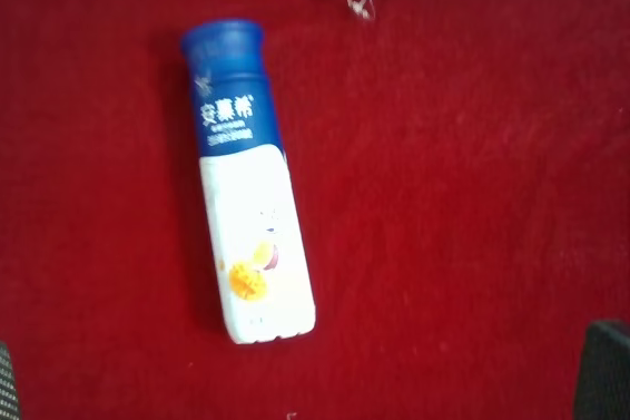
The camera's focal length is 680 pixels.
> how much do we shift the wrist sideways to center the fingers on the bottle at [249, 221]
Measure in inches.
Left by 0.6 inches
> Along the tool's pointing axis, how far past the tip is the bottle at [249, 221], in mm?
Approximately 227 millimeters
